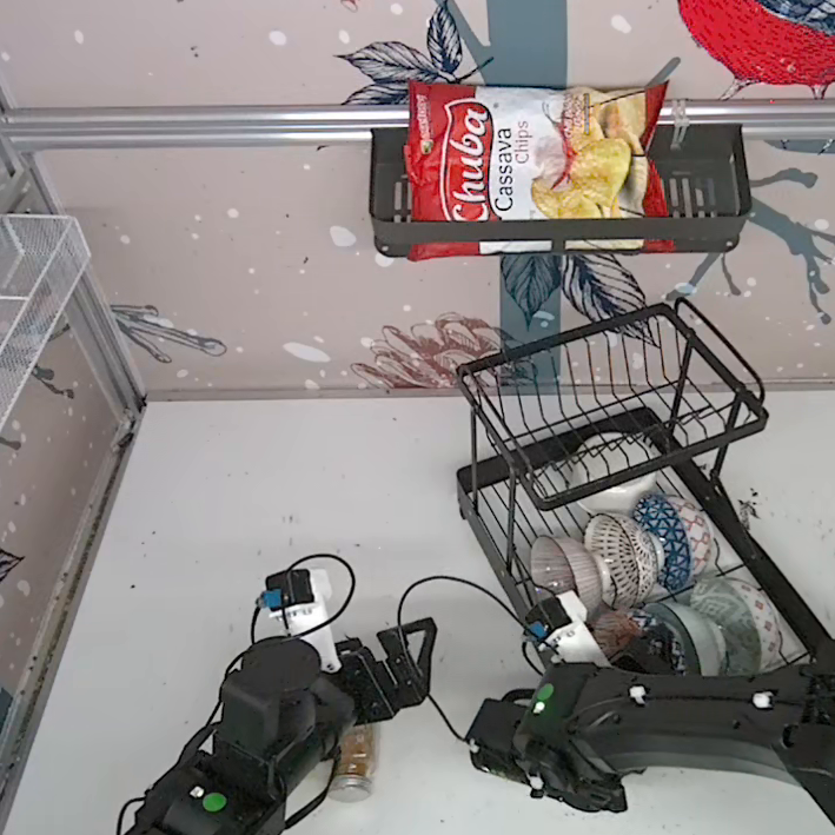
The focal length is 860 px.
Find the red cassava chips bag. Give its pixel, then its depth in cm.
(476, 152), 88.9 cm
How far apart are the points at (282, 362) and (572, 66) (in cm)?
57.1
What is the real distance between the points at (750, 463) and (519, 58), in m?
0.584
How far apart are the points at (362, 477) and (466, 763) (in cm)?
41.3
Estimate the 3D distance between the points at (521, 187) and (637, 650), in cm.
48.6
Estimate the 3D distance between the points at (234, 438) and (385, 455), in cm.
21.4
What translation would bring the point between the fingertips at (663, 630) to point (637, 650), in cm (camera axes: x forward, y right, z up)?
-9.3, -4.1, 0.1
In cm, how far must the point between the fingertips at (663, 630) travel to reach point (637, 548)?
11.2
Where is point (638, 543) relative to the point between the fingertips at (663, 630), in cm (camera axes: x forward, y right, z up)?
9.0, -0.9, 7.8
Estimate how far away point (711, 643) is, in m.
0.885
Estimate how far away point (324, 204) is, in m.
1.022
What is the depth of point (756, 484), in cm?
112.5
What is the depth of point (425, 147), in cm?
89.8
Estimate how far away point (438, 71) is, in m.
0.938
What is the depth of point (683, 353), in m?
0.982
